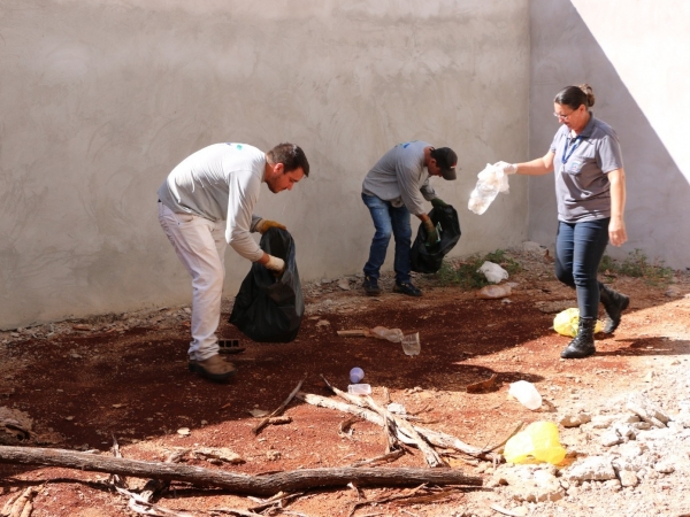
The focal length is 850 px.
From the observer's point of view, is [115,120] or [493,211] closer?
[115,120]

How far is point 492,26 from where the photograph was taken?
33.3 feet

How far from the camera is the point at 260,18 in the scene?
7959mm

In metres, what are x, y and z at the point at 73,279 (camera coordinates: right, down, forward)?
(-2.24, 0.18, 7.01)

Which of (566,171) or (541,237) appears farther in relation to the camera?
(541,237)

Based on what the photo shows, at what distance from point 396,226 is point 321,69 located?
175cm

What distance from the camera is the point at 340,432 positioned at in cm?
478

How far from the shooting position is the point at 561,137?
5.89 metres

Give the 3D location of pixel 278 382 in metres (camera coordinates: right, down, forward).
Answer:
(-0.45, 0.84, 5.74)

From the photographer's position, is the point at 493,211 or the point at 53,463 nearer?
the point at 53,463

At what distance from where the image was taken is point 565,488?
388 centimetres

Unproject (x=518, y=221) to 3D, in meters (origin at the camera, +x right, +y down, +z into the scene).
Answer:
(2.21, -0.48, 10.75)

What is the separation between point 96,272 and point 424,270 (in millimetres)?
3182

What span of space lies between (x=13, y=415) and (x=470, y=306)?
15.0ft

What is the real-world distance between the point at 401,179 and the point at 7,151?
3459 millimetres

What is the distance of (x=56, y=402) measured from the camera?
5.26m

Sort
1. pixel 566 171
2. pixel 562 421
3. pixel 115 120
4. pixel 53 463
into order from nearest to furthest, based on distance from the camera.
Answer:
pixel 53 463 → pixel 562 421 → pixel 566 171 → pixel 115 120

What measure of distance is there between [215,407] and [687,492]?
276 cm

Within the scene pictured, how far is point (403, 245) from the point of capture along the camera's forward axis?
8.51 meters

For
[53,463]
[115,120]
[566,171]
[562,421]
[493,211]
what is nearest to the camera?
[53,463]

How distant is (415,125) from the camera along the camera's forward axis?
946cm

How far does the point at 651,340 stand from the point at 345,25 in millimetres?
4386

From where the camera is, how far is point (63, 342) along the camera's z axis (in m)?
6.60
